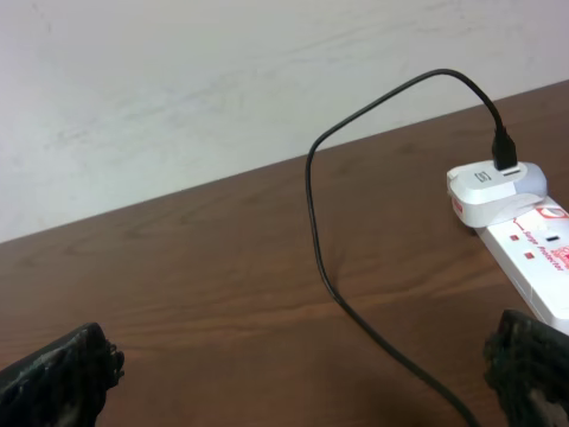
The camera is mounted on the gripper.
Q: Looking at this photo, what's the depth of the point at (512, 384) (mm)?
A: Roughly 84 mm.
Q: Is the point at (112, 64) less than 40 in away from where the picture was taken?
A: Yes.
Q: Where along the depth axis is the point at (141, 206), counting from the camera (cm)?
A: Roughly 65.4 cm.
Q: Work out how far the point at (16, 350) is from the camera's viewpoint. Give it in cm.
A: Roughly 42.8 cm.
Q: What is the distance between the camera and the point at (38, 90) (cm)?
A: Roughly 57.2 cm.
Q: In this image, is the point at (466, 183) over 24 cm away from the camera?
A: Yes.
